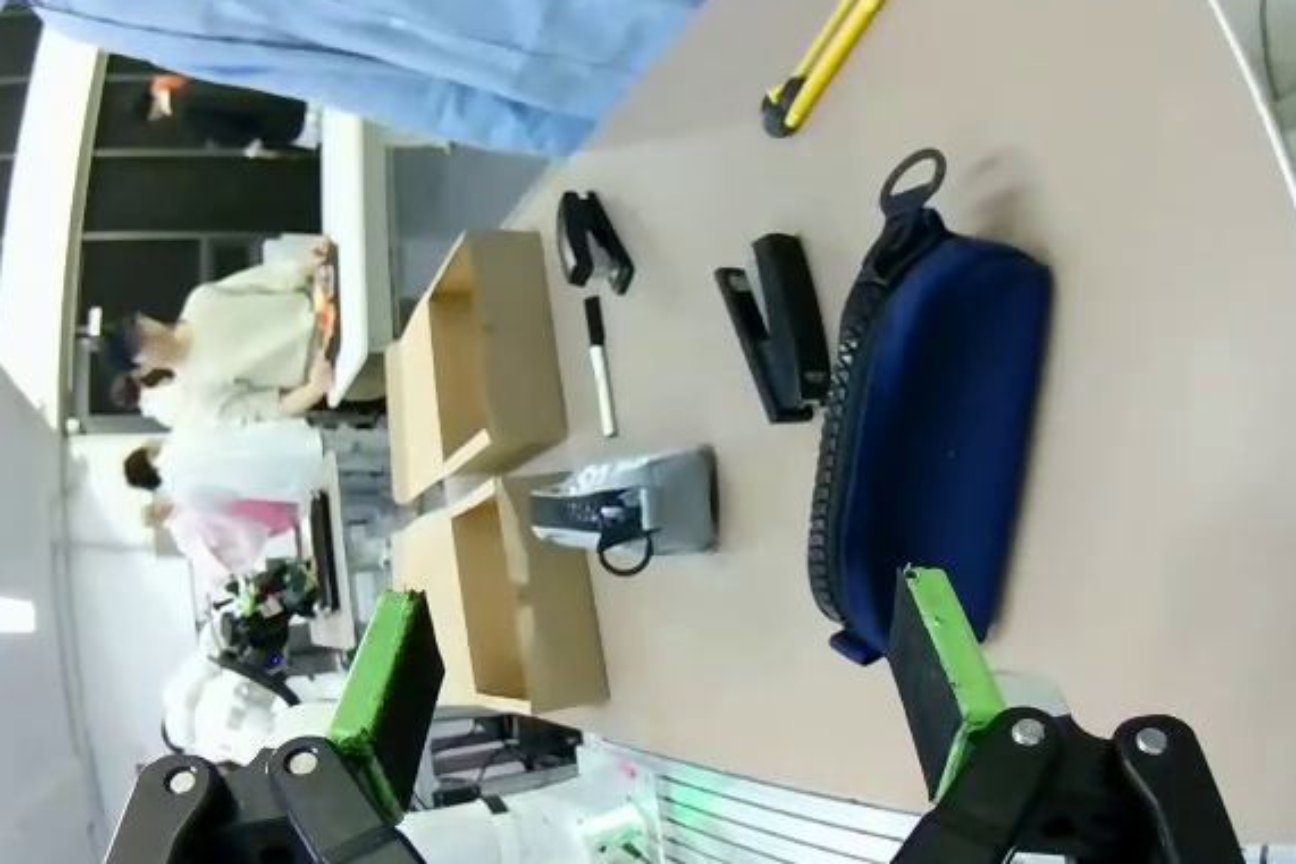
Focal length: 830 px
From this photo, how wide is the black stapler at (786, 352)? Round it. 2 inches
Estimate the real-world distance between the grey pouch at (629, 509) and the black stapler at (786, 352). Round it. 7 inches
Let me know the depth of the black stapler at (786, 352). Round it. 20 inches
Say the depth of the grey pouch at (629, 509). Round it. 23 inches
